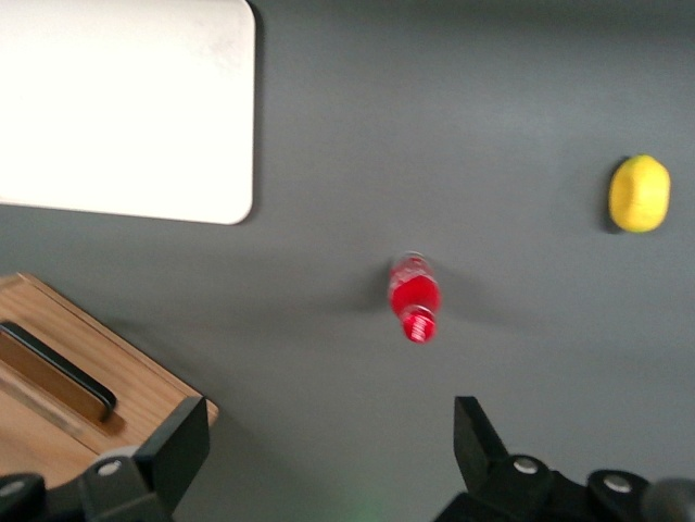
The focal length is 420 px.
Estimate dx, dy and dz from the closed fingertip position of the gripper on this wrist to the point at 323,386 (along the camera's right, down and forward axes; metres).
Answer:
(-0.032, 0.124, 0.437)

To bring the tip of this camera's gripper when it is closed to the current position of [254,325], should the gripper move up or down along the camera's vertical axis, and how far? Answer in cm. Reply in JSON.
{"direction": "down", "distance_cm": 3.5}

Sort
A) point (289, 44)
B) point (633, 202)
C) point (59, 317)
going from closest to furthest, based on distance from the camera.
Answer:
point (633, 202)
point (289, 44)
point (59, 317)

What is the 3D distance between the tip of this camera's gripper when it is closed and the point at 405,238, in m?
0.391

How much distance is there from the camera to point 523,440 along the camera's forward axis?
0.586 meters

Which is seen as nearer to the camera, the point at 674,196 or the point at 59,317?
the point at 674,196

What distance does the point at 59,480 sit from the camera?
40.2 cm

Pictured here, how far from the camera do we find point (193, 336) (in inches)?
23.28

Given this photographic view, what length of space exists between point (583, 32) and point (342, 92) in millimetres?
274

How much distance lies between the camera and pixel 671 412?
0.555 m

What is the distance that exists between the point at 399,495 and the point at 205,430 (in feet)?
1.906

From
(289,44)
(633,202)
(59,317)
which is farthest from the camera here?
(59,317)

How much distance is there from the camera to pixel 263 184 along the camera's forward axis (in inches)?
20.78

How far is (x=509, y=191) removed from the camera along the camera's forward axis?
50.3cm

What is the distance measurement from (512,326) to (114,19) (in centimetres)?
62.0

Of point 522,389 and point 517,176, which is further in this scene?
point 522,389

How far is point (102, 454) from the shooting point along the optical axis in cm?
44.7

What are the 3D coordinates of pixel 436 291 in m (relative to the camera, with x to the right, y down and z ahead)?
(0.084, 0.031, 0.424)

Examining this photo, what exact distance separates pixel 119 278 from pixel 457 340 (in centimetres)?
47.2

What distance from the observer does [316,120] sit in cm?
50.3

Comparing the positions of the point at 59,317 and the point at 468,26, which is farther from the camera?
the point at 59,317

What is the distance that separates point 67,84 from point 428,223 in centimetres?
48.2

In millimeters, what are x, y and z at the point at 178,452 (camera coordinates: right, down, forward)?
(-50, 55, 118)

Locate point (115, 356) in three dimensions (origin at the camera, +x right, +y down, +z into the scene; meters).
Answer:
(-0.325, 0.130, 0.569)

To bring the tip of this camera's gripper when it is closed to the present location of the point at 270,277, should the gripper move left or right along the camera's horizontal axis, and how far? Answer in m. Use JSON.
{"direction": "left", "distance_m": 0.099}

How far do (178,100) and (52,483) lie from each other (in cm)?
43.1

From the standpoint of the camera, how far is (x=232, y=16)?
0.481 m
